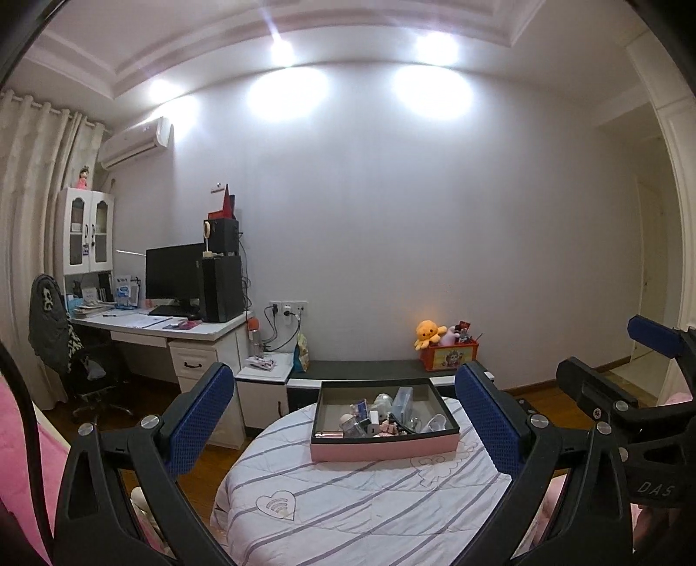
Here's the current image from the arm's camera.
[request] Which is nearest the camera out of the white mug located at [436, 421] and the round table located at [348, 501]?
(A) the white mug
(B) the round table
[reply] (B)
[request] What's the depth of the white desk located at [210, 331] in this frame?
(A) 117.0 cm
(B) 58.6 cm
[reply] (A)
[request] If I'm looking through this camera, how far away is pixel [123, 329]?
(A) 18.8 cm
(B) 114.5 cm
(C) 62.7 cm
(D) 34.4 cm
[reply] (B)
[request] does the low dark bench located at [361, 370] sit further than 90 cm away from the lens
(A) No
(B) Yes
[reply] (B)
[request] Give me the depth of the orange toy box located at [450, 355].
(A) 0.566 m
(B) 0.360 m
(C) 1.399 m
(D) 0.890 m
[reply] (C)
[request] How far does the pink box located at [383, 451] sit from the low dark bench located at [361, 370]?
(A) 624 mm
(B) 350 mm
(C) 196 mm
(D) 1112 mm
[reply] (D)
